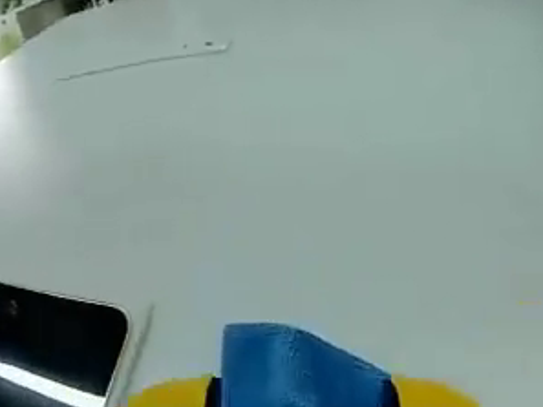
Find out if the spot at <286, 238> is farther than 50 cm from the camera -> no
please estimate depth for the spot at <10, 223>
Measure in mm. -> 255
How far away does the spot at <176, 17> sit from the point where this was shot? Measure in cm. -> 62.6
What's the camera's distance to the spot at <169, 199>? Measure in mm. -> 243
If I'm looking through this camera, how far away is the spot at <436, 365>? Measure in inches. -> 5.5
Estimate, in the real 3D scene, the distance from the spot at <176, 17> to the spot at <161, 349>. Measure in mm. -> 627
